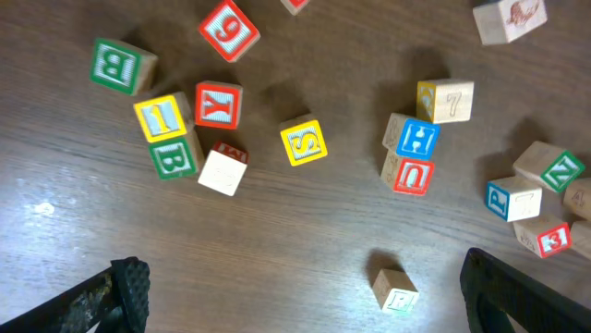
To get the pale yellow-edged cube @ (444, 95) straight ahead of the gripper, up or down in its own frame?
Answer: up
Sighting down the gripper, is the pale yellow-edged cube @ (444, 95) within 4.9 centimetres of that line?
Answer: no
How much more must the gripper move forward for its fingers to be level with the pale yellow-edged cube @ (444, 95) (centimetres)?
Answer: 16.0 centimetres
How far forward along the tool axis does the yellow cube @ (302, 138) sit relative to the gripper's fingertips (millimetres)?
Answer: 148 millimetres
